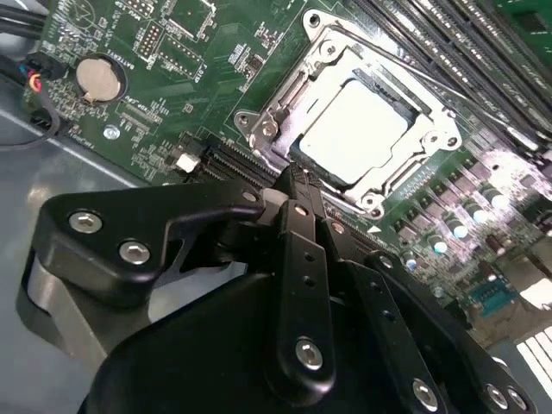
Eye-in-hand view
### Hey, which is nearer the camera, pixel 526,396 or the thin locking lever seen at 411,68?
pixel 526,396

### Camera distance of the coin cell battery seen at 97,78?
approx. 158 mm

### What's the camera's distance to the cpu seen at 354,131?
approx. 168 mm

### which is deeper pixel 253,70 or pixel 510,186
pixel 510,186

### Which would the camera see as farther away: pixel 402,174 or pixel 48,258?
pixel 402,174

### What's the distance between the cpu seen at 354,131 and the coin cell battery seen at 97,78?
approx. 124 mm

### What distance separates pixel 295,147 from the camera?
approx. 176 mm

